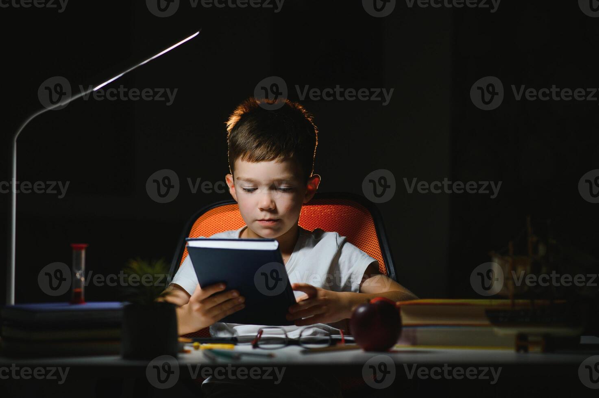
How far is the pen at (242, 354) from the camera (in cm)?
252.5
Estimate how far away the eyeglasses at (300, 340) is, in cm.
267.8
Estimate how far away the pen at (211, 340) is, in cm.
272.4
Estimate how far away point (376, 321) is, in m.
2.587
